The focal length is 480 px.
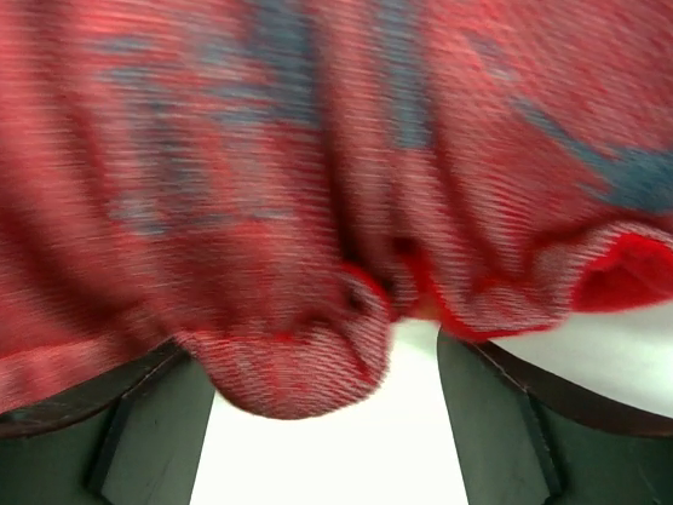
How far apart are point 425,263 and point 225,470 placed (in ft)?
0.723

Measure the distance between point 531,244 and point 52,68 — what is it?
96 mm

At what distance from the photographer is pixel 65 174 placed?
0.296 ft

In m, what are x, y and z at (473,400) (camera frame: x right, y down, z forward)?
(0.032, 0.035, 0.112)

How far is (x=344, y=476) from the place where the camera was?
249 mm

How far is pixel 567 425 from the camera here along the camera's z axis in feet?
0.228

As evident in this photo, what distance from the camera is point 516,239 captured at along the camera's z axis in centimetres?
9.7

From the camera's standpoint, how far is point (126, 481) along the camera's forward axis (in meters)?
0.081

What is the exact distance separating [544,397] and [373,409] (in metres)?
0.171

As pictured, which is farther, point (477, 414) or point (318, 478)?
point (318, 478)

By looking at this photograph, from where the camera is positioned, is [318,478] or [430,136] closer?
[430,136]

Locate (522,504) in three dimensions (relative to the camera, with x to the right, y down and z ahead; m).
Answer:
(0.033, 0.045, 0.084)

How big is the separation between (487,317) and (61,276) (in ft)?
0.300

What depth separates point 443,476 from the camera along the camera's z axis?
234 millimetres

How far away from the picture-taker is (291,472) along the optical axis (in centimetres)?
25.7

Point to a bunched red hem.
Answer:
(302, 367)

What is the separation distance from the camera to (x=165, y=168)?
0.090 meters

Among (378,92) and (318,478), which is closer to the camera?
(378,92)
